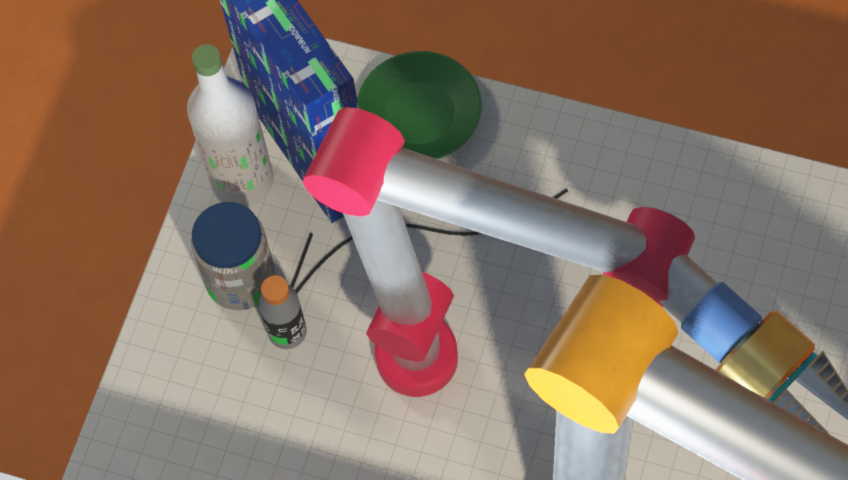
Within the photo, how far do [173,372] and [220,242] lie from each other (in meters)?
0.18

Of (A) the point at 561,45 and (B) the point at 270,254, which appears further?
(A) the point at 561,45

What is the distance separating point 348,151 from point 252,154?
0.47 meters

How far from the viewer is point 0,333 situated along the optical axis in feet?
10.78

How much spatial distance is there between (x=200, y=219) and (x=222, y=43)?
99.5 centimetres

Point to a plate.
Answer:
[424, 101]

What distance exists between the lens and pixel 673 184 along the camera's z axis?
2645 millimetres

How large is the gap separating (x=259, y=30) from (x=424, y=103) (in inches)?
13.48

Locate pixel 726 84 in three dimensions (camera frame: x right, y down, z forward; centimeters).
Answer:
(45.7, -23.5, 338.8)

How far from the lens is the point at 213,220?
2.51 meters

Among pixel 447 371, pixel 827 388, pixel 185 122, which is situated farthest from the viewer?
pixel 185 122

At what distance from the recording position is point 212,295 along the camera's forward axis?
259.3cm

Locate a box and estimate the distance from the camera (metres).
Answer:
(289, 76), 2.392 metres

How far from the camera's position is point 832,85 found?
3.38m

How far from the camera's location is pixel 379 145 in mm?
2115

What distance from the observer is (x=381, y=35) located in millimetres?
3456

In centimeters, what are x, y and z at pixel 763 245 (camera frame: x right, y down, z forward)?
(39.5, 0.6, 260.7)

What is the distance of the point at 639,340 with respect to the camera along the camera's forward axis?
1.82 metres

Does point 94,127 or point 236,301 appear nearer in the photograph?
point 236,301
